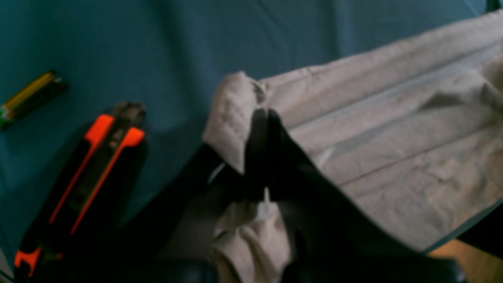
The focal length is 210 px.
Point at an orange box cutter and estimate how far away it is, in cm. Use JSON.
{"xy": [114, 136], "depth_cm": 14.6}
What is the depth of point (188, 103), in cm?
16.8
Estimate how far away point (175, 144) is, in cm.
16.9
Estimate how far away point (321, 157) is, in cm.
19.4
